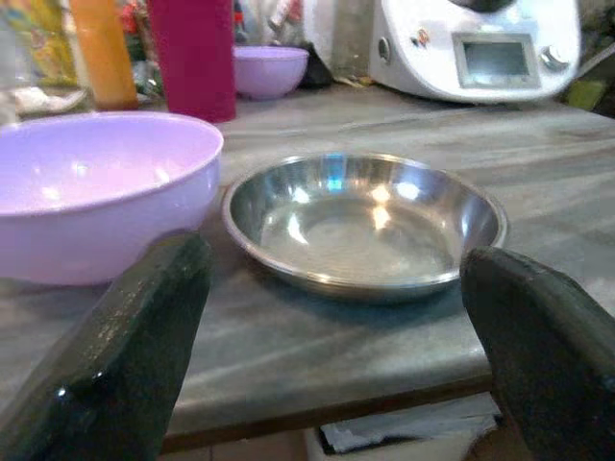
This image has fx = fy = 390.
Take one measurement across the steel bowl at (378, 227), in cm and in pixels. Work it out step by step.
True size: about 14.7 cm
Edge pixels: (226, 224), (507, 231)
Size in pixels = sqrt((507 - 226)^2 + (231 - 224)^2) = 281 px
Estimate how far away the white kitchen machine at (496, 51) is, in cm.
57.3
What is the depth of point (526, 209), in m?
0.294
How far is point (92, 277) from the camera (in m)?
0.180
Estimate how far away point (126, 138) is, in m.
0.256
